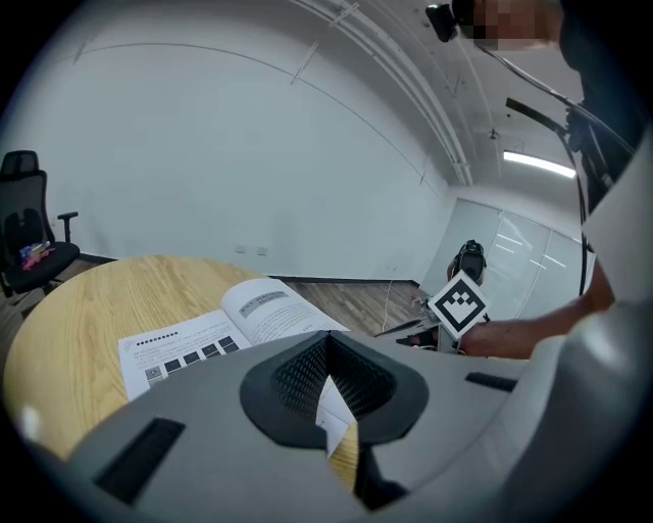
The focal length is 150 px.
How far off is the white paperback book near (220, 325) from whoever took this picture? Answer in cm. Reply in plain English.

From the viewpoint of this photo, the white paperback book near (220, 325) is 21cm away.

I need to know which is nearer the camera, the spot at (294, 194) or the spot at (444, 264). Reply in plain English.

Depth-wise, of the spot at (294, 194) and the spot at (444, 264), the nearer is the spot at (294, 194).

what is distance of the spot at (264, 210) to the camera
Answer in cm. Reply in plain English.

The picture puts the spot at (264, 210) at a depth of 138cm.

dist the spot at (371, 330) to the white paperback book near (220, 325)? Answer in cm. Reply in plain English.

The spot at (371, 330) and the white paperback book near (220, 325) are 159cm apart.

